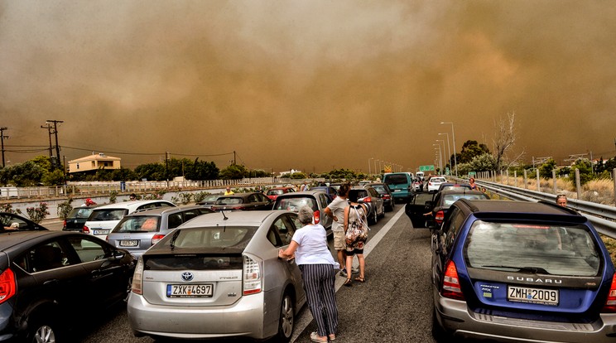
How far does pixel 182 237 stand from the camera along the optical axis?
4.93 meters

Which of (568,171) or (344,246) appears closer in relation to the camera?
(344,246)

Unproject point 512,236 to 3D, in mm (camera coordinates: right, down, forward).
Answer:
(2007, 639, 3812)

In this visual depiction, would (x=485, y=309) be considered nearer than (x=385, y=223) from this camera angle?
Yes

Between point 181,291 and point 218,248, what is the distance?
22.6 inches

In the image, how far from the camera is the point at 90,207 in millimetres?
13945

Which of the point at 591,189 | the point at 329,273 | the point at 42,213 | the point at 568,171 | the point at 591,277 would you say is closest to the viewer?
the point at 591,277

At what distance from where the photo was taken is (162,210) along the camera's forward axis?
8773 mm

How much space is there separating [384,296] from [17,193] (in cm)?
4561

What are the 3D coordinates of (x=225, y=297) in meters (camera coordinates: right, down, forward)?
(-0.85, 1.30, 4.01)

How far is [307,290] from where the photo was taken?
446 centimetres

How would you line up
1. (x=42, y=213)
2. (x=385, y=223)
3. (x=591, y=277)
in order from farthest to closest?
(x=42, y=213), (x=385, y=223), (x=591, y=277)

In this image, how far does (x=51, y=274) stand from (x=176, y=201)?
3846 cm

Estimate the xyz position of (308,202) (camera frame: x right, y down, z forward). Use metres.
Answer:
(0.01, 0.90, 11.18)

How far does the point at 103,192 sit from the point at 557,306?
5033 centimetres

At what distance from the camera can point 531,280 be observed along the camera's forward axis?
353 centimetres

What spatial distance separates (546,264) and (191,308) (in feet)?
11.4

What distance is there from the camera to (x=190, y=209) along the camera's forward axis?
30.9ft

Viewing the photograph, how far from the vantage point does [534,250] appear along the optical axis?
146 inches

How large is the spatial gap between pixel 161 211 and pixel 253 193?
30.6ft

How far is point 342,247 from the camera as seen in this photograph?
722 cm

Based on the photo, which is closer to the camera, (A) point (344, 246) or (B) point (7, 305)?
(B) point (7, 305)

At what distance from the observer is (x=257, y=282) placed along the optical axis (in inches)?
160
